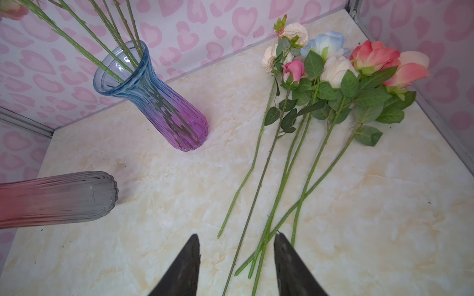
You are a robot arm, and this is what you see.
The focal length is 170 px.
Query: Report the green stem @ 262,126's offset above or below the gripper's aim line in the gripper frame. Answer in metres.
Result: Move the gripper 0.044 metres down.
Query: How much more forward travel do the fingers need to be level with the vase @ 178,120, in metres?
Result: About 0.267 metres, forward only.
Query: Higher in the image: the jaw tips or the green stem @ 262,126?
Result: In the image, the green stem @ 262,126 appears higher than the jaw tips.
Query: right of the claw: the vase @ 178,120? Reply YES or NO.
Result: NO.
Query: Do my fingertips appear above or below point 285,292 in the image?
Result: The fingertips appear above point 285,292 in the image.
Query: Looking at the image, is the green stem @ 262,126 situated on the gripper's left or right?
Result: For the green stem @ 262,126, it's right.
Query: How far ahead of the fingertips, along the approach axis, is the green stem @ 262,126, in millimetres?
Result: That'd be 303 millimetres.
